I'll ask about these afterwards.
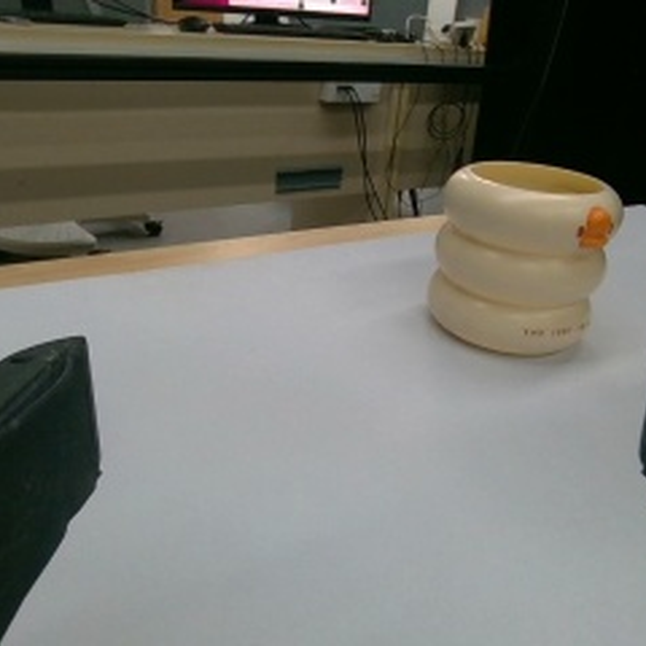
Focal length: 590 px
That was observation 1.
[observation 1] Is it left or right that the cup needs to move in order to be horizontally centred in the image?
left
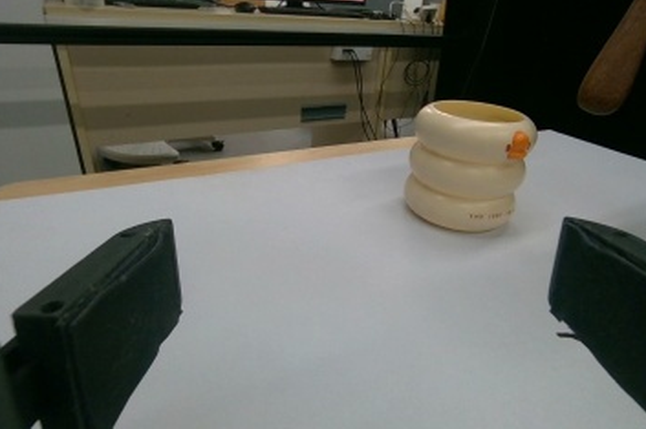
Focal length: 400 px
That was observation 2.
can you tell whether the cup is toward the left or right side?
right
